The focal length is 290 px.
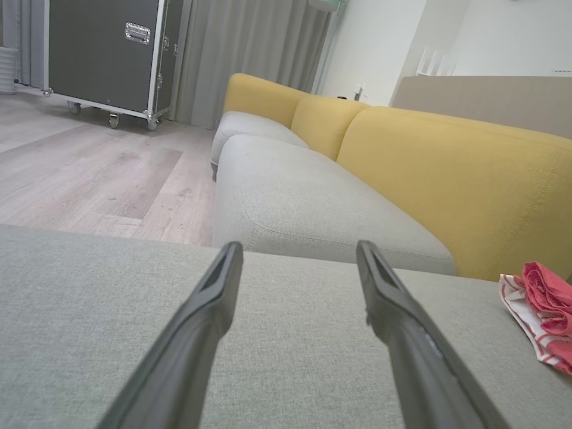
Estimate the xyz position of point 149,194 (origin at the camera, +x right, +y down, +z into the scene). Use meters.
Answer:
(-0.620, -0.091, 1.350)

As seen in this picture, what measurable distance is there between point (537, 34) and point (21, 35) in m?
3.860

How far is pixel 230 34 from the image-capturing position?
3.103m

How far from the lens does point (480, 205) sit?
2.352 feet

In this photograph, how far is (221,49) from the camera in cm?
313.5

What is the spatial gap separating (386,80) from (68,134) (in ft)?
6.643

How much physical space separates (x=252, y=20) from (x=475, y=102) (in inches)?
106.68

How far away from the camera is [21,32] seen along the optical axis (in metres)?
2.621

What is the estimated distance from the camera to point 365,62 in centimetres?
221.8

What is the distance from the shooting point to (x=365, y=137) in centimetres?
138.8

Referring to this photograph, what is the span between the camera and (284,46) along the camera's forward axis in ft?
10.673

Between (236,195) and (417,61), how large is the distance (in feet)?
5.263

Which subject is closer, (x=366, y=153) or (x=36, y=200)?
(x=36, y=200)

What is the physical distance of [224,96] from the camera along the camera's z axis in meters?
3.312

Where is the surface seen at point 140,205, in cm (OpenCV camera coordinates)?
(-60.1, -3.8, 122.7)

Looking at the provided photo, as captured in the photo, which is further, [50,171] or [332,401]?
[50,171]

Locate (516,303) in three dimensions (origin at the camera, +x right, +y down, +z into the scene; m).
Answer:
(0.325, 0.126, 0.386)

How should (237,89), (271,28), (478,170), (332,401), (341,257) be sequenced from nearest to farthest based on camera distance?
(332,401) < (341,257) < (478,170) < (237,89) < (271,28)

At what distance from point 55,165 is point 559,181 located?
1826 mm

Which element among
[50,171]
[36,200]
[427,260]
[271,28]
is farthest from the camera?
[271,28]

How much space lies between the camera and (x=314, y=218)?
2.010ft

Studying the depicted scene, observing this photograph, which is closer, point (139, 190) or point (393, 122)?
point (393, 122)

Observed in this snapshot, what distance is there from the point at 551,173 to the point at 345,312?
63.6 centimetres
